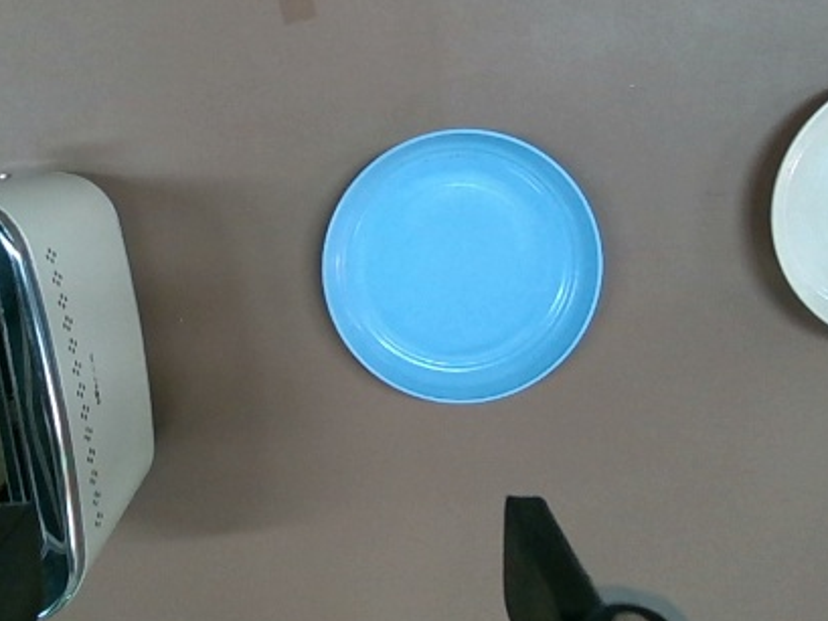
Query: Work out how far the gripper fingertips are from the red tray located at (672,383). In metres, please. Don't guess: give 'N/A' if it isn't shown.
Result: N/A
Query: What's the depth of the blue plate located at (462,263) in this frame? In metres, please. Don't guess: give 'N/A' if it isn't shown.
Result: 0.574 m
